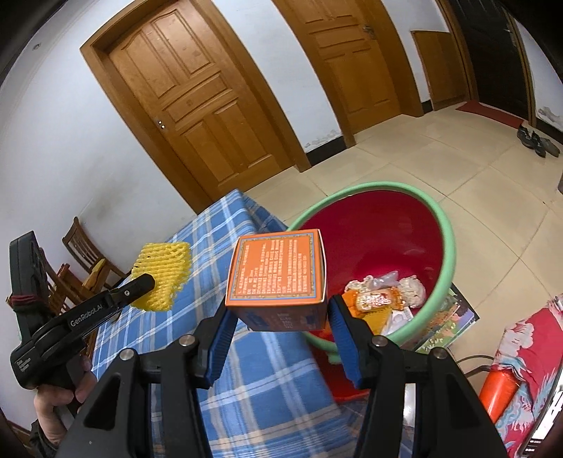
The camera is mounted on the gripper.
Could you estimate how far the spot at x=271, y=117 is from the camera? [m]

1.381 m

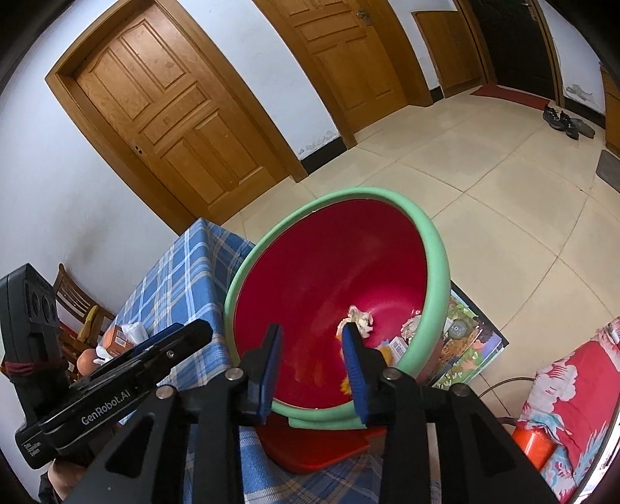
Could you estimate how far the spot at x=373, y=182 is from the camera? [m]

1.190 m

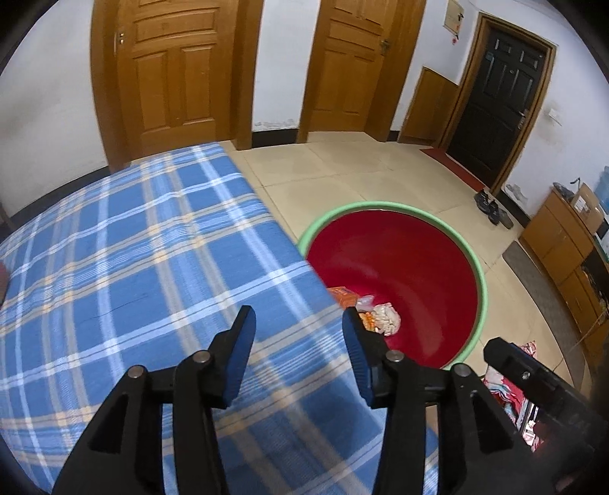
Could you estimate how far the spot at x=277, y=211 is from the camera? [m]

1.094 m

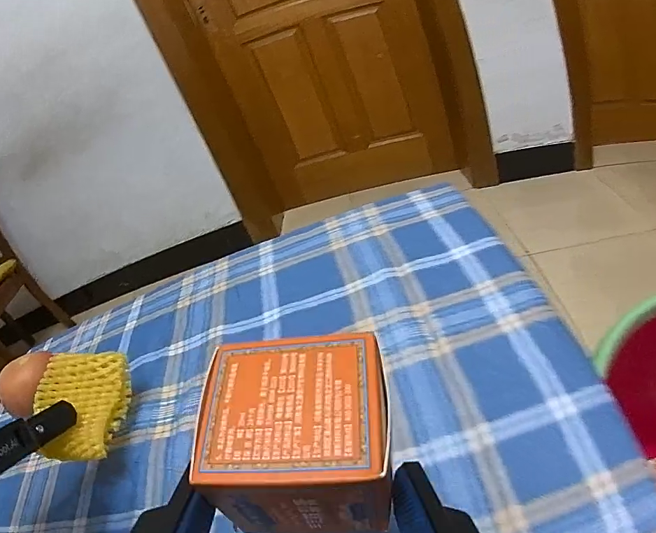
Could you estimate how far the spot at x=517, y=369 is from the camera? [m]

0.215 m

